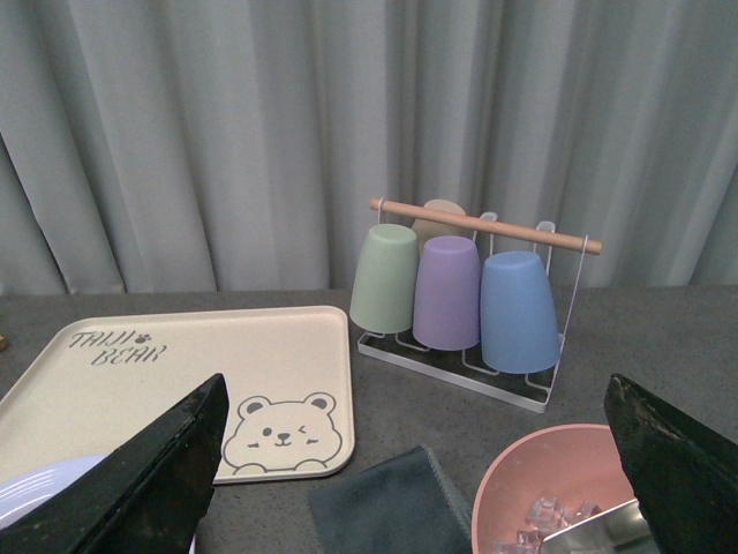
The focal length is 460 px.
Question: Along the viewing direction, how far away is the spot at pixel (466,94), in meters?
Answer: I'd estimate 0.587 m.

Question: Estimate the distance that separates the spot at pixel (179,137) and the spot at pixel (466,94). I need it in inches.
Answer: My estimate is 14.8 in.

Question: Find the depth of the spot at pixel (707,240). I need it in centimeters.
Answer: Roughly 69.2 cm from the viewpoint.

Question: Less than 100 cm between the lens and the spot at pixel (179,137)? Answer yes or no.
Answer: Yes.

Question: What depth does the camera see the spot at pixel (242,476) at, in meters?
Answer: It's 0.409 m away.

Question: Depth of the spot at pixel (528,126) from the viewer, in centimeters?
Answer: It's 61.7 cm away.

